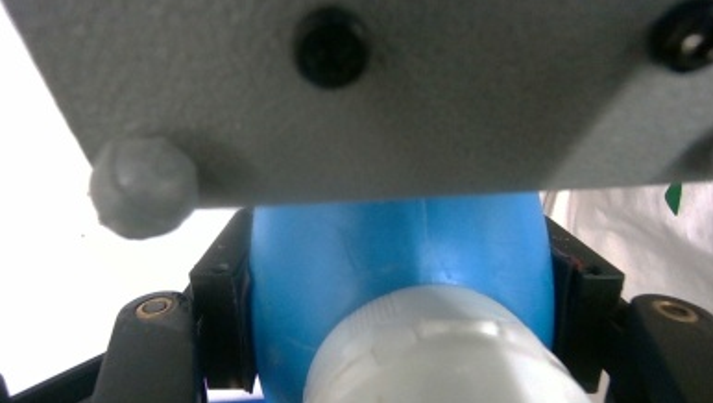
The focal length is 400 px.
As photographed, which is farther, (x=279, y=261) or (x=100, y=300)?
(x=100, y=300)

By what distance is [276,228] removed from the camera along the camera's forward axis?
0.07m

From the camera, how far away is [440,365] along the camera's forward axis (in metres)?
0.05

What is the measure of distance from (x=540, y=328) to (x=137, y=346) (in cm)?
6.8

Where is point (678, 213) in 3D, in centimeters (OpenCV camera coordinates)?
(25.8, 1.0, 32.4)

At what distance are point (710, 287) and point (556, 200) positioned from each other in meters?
0.14

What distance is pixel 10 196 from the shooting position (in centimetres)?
28.7

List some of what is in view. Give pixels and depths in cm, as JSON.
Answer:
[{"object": "white cap", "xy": [446, 365], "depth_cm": 5.0}, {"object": "grey plate", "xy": [372, 84], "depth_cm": 3.9}]

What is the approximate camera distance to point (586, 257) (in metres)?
0.08

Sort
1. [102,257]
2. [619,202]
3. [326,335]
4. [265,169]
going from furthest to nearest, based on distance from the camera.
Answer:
[619,202]
[102,257]
[326,335]
[265,169]

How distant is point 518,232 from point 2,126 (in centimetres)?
35.8

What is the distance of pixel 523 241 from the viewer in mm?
72

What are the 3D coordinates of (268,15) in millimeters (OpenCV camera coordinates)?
(-8, -16, 35)

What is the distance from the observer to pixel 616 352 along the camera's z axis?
0.237 feet

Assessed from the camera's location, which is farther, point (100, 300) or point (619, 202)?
point (619, 202)

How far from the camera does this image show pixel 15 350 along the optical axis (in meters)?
0.30

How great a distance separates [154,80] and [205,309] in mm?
47

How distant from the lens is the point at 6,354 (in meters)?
0.30
